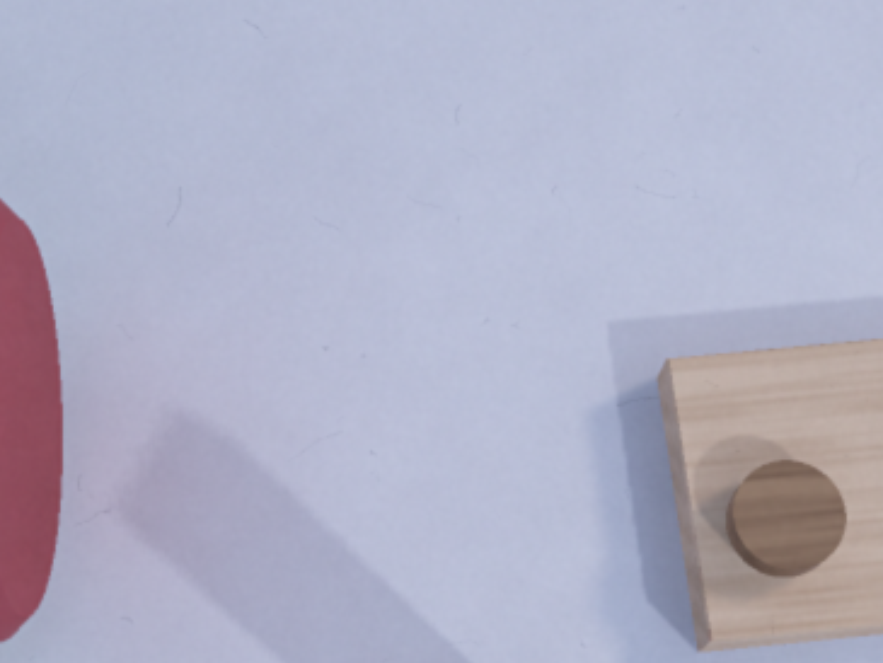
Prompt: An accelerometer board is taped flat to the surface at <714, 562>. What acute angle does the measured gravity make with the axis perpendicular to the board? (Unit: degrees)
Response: 0

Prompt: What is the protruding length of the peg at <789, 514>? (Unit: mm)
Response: 7

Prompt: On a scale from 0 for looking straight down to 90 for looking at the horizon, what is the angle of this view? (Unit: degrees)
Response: 20

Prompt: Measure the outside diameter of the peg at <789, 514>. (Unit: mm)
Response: 20

